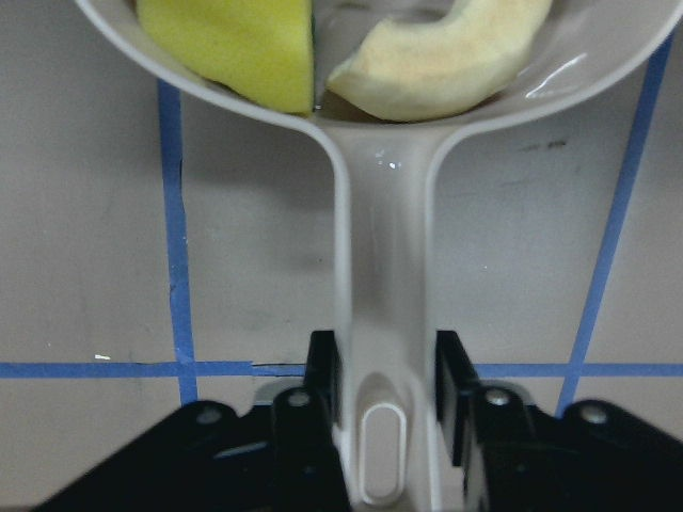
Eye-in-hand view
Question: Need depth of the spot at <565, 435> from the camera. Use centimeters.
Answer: The spot at <565, 435> appears at a camera distance of 10.2 centimeters.

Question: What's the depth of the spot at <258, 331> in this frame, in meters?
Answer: In this image, the depth of the spot at <258, 331> is roughly 0.273 meters.

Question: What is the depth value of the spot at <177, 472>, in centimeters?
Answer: The camera is separated from the spot at <177, 472> by 8.7 centimeters.

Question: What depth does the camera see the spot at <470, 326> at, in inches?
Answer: In this image, the depth of the spot at <470, 326> is roughly 11.3 inches.

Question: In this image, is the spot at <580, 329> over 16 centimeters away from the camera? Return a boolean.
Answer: True

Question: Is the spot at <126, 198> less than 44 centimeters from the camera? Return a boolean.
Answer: True

